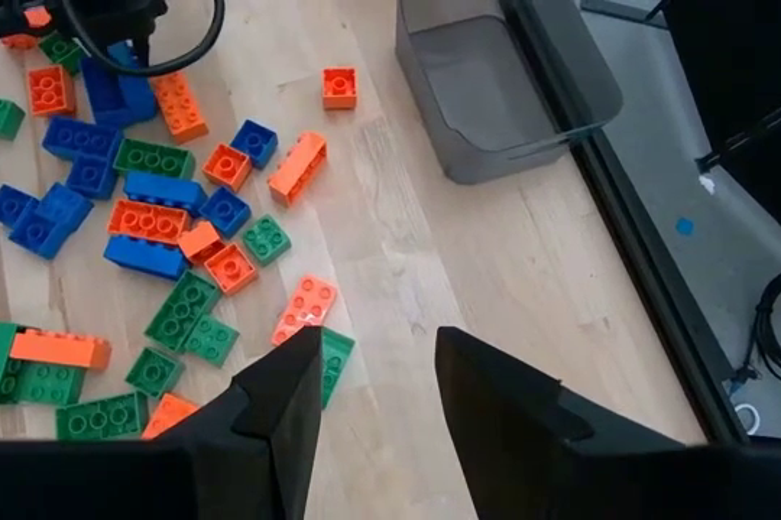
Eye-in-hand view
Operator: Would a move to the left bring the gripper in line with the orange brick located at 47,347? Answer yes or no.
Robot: yes
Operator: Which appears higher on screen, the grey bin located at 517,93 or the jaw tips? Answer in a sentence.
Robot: The grey bin located at 517,93 is higher in the 2D image.
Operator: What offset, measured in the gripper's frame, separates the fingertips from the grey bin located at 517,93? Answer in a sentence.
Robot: My fingers reach the grey bin located at 517,93 once I move 16.5 centimeters to the right, 5.0 centimeters up and 40.4 centimeters forward.
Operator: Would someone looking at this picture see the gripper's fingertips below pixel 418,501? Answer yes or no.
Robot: No.
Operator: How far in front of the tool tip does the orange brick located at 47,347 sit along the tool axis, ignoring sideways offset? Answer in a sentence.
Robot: For the fingertips to be even with the orange brick located at 47,347, the arm must advance 22.3 centimeters.
